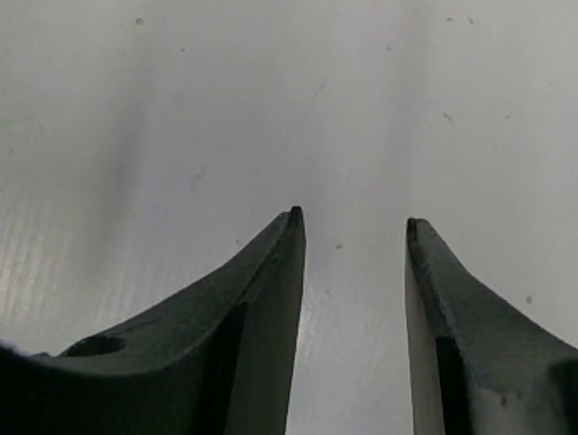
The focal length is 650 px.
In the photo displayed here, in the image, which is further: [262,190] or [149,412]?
[262,190]

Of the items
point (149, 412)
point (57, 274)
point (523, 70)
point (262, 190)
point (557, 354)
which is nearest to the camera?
point (149, 412)

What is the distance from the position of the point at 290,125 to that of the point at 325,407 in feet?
0.452

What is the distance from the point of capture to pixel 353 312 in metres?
0.331

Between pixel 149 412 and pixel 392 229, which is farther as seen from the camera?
pixel 392 229

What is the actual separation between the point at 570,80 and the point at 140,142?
25.1cm

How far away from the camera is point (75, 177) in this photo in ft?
0.968

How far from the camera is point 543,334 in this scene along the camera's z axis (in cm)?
8.2

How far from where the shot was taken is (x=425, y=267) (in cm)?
10.9

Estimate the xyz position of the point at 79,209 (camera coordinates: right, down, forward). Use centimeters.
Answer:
(-8.9, -0.4, 29.6)

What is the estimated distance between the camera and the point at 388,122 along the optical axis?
0.338 metres

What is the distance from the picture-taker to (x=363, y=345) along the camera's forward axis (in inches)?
13.06

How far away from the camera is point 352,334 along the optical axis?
33.0 cm

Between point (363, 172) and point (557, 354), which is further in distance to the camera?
point (363, 172)

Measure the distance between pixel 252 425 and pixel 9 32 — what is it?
24.9 cm

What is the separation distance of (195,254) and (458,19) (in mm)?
192

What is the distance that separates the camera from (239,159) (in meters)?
0.315

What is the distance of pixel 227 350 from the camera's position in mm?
80

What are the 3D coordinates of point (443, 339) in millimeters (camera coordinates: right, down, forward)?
(19, 15, 81)

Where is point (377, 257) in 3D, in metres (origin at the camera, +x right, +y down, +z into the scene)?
(0.046, 0.020, 0.335)

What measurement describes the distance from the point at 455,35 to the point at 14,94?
222mm

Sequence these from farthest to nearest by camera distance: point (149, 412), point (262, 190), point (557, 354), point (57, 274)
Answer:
point (262, 190)
point (57, 274)
point (557, 354)
point (149, 412)

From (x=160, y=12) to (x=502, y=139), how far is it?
0.194 metres
